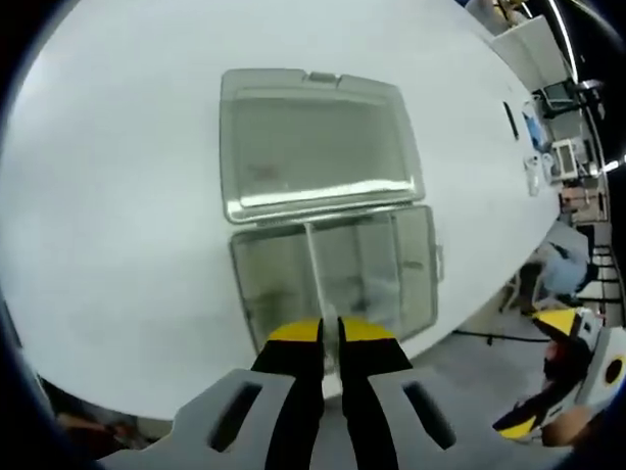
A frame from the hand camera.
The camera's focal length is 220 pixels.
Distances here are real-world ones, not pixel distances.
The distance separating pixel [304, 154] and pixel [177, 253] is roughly 5.1 in.
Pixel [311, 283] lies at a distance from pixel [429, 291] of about 4.4 in.
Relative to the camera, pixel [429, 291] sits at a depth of 7.0 in.
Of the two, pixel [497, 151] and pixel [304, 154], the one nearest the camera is pixel [304, 154].
